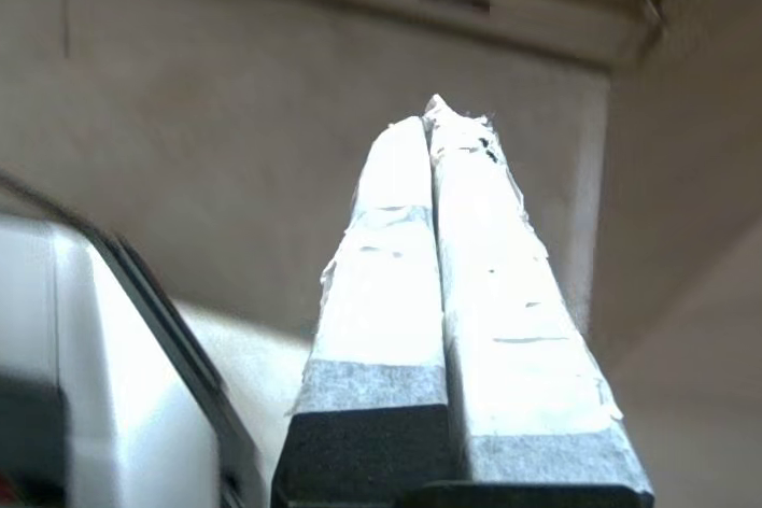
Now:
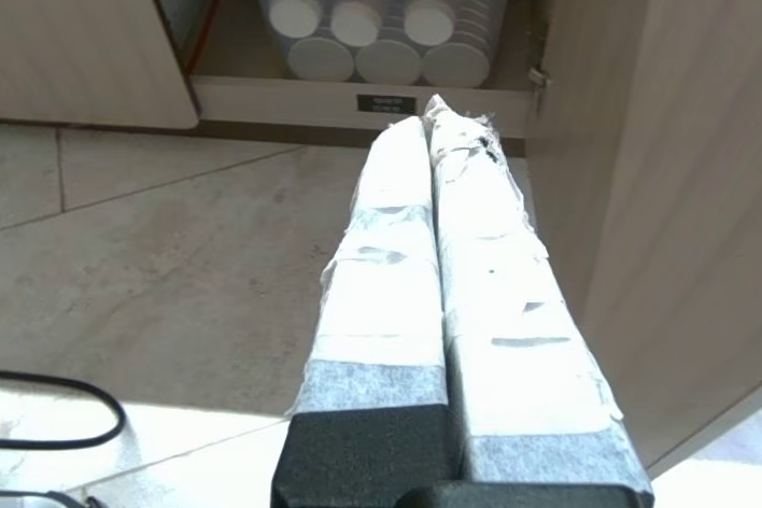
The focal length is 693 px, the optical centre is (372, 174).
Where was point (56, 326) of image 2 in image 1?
[53, 190]
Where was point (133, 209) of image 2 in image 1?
[144, 62]
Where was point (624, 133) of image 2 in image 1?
[759, 222]
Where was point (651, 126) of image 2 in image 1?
out of view
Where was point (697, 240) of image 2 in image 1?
out of view
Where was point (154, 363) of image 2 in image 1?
[154, 250]
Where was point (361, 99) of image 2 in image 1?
out of view
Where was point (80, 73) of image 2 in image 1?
out of view
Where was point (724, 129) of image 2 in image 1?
out of view
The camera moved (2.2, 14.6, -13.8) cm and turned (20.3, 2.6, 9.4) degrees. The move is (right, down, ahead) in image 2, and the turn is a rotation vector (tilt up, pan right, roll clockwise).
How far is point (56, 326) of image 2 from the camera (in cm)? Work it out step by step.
Same point in image 1: (53, 190)
Lens distortion: small
With the camera's turn undone = (53, 190) rotated by (-20.3, -2.6, -9.4) degrees = (12, 515)
Parallax in y = 515 - 326 = 189 px
Pixels from centre = 515 - 174 = 341 px
Depth = (focal length * move down - pixels from centre * move ahead) / parallax = (693 * 14.6 - 341 * (-13.8)) / 189 = (10117.8 - (-4705.8)) / 189 = 14823.6 / 189 = 78.4 cm
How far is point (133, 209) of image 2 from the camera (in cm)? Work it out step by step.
Same point in image 1: (144, 62)
Lens distortion: small
With the camera's turn undone = (144, 62) rotated by (-20.3, -2.6, -9.4) degrees = (109, 353)
Parallax in y = 353 - 209 = 144 px
Pixels from centre = 353 - 174 = 179 px
Depth = (focal length * move down - pixels from centre * move ahead) / parallax = (693 * 14.6 - 179 * (-13.8)) / 144 = (10117.8 - (-2470.2)) / 144 = 12588 / 144 = 87.4 cm
